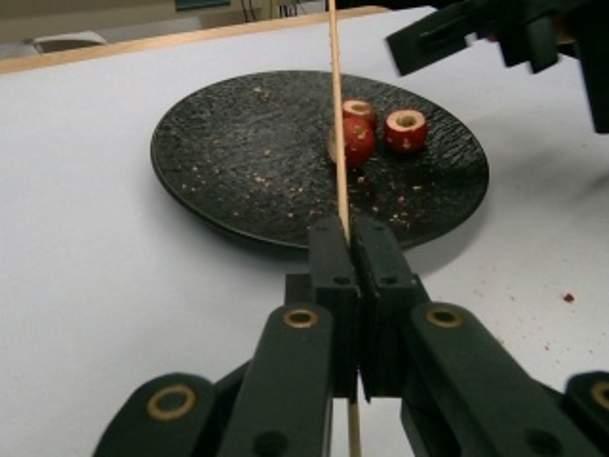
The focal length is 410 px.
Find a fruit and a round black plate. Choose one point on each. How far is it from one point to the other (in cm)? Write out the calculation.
Fruit: at (404, 128), depth ≈ 26.6 cm
Round black plate: at (244, 166), depth ≈ 25.2 cm
Difference in the image plane ≈ 10.5 cm
Depth difference = 26.6 - 25.2 = 1.4 cm
Distance = √(difference in the image plane² + depth difference²) = √(10.5² + 1.4²) = 10.6 cm
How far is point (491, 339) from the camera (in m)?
0.064
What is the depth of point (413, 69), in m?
0.226
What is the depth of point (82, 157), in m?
0.268
